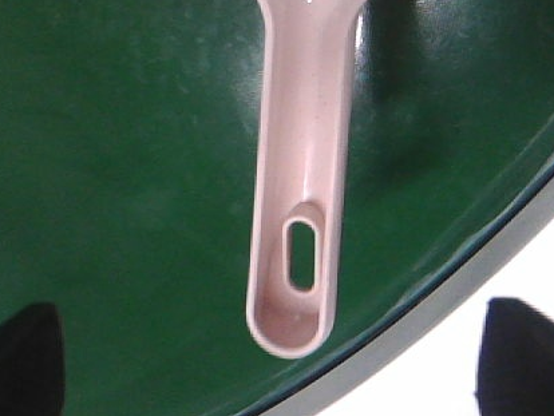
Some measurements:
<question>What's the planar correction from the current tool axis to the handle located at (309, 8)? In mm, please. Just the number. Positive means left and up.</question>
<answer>(-13, 44)</answer>
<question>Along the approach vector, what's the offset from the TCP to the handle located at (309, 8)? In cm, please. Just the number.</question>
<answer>12.2</answer>
